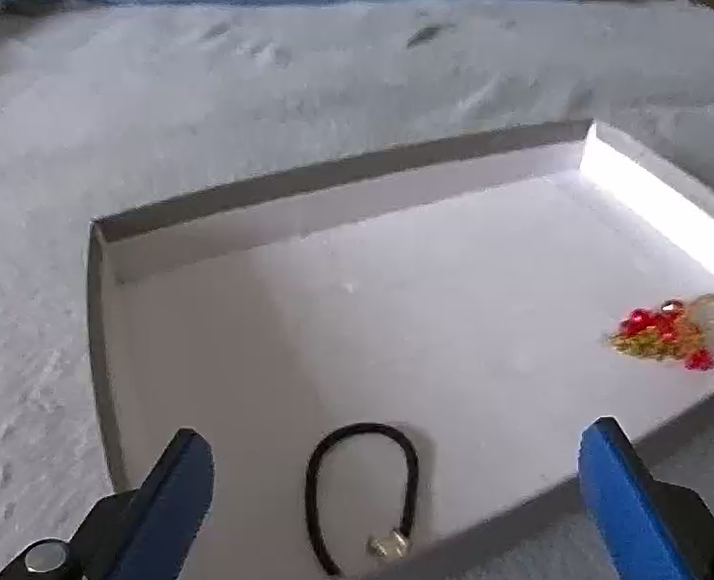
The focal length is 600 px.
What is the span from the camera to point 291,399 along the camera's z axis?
22.0cm

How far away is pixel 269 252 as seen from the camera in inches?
11.34

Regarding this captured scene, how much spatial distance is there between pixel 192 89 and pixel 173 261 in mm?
253

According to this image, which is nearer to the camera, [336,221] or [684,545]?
[684,545]

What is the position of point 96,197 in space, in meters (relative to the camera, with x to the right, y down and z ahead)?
(-0.159, -0.055, 0.335)

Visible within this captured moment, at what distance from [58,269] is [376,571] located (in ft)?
0.761

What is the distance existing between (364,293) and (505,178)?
12.5 cm

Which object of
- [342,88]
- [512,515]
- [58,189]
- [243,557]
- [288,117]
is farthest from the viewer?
[342,88]

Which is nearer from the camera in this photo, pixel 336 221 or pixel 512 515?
pixel 512 515

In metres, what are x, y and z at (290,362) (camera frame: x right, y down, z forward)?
(-0.026, 0.029, 0.234)

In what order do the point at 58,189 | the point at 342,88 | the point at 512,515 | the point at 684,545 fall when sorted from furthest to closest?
the point at 342,88 → the point at 58,189 → the point at 512,515 → the point at 684,545

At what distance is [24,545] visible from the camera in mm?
166

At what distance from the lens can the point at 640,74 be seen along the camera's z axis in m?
0.540

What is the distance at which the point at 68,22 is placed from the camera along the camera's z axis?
27.06 inches

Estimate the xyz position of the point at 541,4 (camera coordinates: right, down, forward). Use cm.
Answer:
(27.3, -43.2, 79.3)

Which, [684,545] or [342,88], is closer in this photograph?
[684,545]

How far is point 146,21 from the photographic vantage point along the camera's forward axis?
2.208 ft

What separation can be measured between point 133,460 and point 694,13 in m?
1.054

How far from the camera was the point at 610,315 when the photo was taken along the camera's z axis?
253 millimetres

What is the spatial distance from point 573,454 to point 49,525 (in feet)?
0.612

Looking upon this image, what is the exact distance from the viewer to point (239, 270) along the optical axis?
0.278 m

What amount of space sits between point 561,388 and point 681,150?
29.0 cm

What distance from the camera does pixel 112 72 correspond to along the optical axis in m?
0.514
